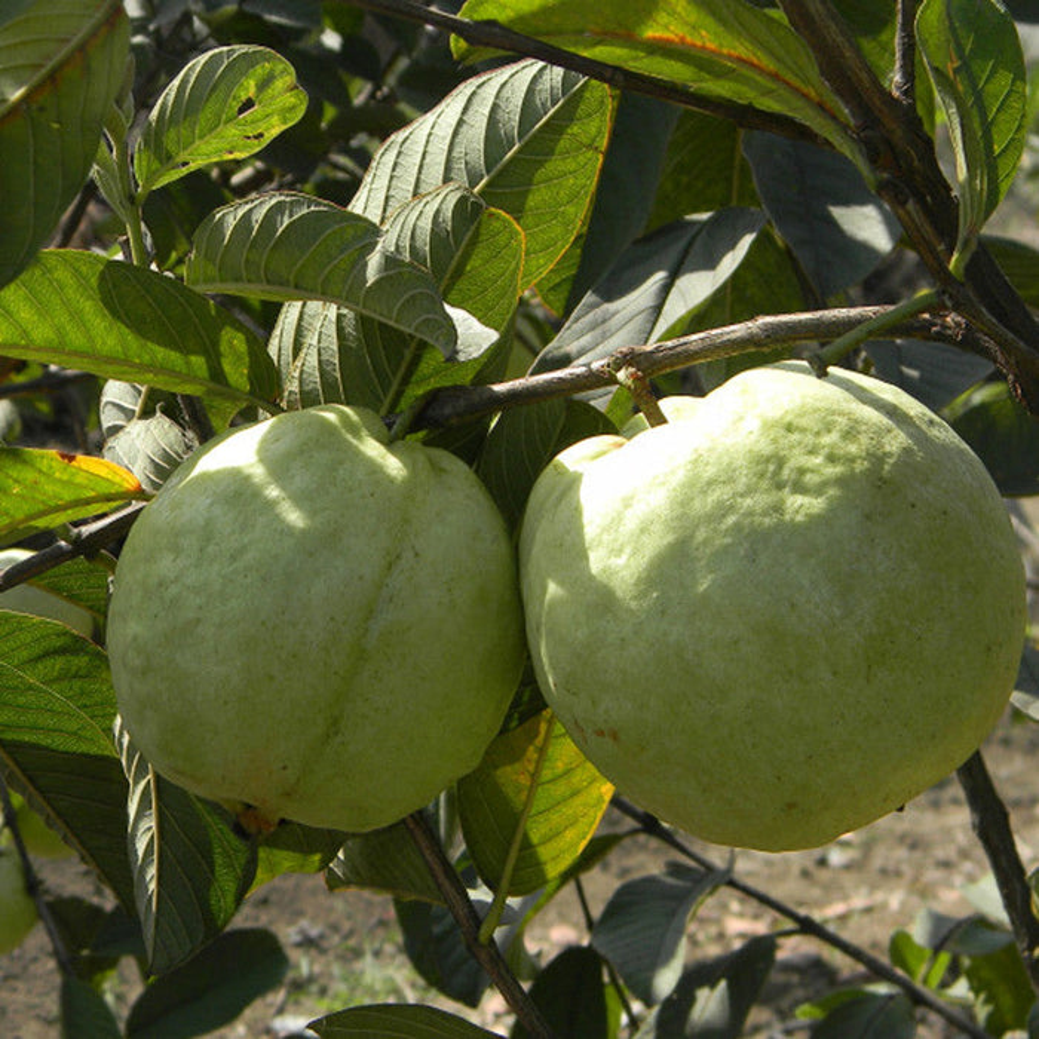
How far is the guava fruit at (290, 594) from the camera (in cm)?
62.3
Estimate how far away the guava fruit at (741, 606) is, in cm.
59.9
